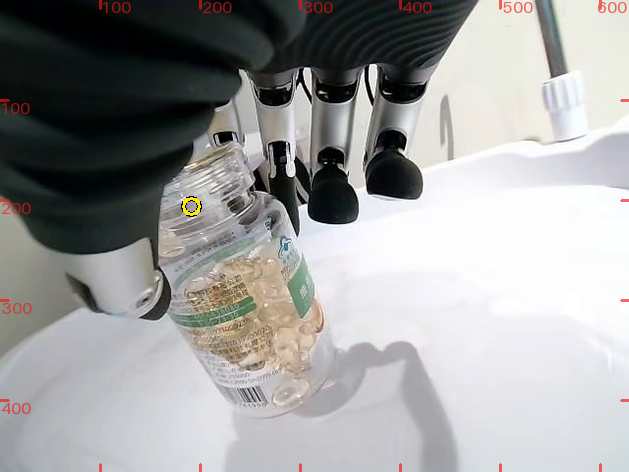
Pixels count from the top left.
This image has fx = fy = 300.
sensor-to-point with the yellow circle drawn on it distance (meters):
0.08
